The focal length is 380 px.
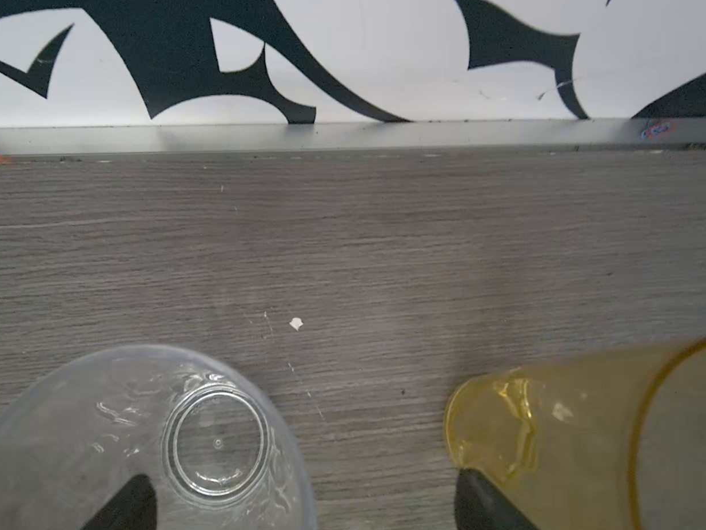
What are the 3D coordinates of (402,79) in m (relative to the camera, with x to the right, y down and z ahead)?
(0.032, -0.119, 0.269)

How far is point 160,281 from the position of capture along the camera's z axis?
0.742 feet

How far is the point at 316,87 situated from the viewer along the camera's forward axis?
0.261 m

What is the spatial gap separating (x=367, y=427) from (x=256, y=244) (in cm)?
12.6

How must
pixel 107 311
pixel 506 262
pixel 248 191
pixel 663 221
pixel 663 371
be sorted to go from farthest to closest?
pixel 663 221 > pixel 506 262 > pixel 248 191 > pixel 107 311 > pixel 663 371

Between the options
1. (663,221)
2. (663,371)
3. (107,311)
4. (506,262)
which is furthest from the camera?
(663,221)

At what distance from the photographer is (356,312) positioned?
246 mm

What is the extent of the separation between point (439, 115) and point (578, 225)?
4.92 inches

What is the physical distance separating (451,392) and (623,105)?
0.261 m

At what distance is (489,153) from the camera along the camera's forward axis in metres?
0.295

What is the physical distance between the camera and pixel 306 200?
10.14 inches

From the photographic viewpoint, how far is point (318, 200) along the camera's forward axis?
0.259 m

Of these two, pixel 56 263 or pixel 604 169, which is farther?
pixel 604 169

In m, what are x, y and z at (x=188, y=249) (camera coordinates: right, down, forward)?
(-0.106, -0.009, 0.234)

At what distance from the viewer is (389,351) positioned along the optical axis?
244mm

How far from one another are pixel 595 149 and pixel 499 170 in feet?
0.330

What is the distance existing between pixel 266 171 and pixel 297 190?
0.081 feet

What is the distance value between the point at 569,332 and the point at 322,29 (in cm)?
23.7

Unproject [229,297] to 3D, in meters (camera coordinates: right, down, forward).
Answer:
(-0.078, 0.019, 0.232)

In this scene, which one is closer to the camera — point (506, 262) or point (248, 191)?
point (248, 191)

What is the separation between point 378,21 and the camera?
0.225 m

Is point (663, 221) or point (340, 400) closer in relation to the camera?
point (340, 400)

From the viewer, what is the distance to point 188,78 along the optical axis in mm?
238
